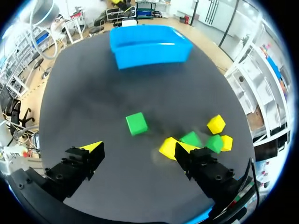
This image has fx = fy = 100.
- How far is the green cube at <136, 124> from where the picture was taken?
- 165 mm
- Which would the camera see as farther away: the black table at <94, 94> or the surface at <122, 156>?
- The black table at <94, 94>
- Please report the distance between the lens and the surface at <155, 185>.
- 144 mm
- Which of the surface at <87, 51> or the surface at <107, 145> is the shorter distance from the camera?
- The surface at <107, 145>
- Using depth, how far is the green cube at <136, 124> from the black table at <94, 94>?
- 136 mm
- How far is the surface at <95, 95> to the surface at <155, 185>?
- 237 mm
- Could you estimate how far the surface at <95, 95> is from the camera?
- 217 mm
